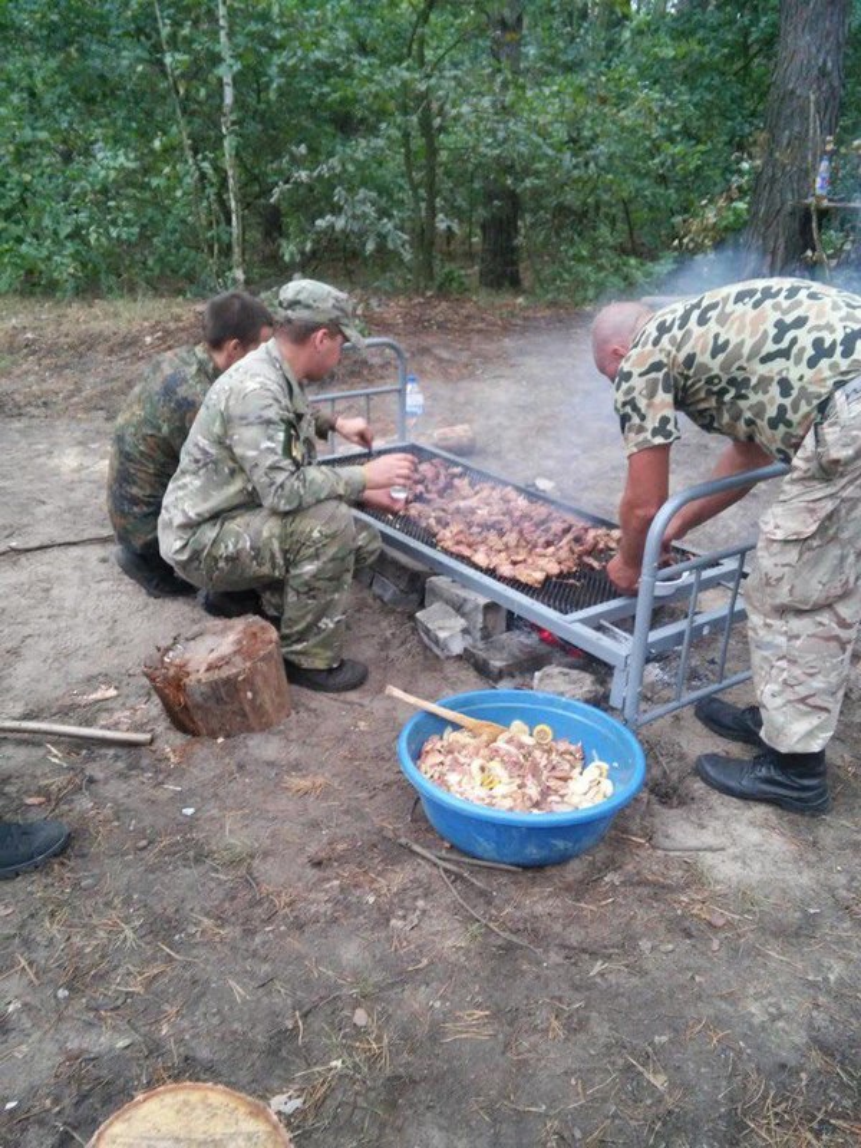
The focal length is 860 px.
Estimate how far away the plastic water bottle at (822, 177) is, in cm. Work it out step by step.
Edges: (825, 155), (822, 198)
Actual span: about 38.1 cm
Span in the image = sqrt((825 - 822)^2 + (198 - 155)^2) = 43 px
Distance from the camera = focal length * actual span / span in the image = 860 * 38.1 / 43 = 762.0 cm
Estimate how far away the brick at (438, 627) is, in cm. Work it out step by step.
Edges: (417, 611), (462, 653)
Actual span: about 29.1 cm
Span in the image = sqrt((462 - 417)^2 + (653 - 611)^2) = 62 px
Distance from the camera = focal length * actual span / span in the image = 860 * 29.1 / 62 = 403.6 cm
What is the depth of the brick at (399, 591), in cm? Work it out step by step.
Edges: (370, 589), (423, 598)
Actual span: about 28.2 cm
Span in the image = sqrt((423 - 370)^2 + (598 - 589)^2) = 54 px
Distance from the camera = focal length * actual span / span in the image = 860 * 28.2 / 54 = 449.1 cm
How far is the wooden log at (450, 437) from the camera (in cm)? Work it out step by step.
Edges: (430, 439), (475, 439)
Actual span: about 34.4 cm
Span in the image = 475 - 430 = 45 px
Distance from the camera = focal length * actual span / span in the image = 860 * 34.4 / 45 = 657.4 cm
